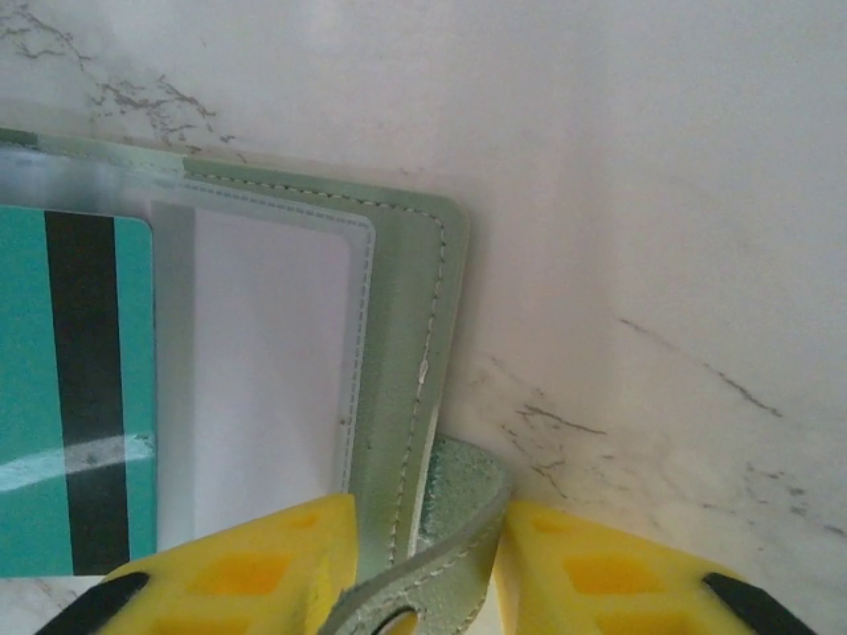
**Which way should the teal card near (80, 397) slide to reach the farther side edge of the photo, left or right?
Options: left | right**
right

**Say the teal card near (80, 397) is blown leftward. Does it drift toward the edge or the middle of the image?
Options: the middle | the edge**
the edge

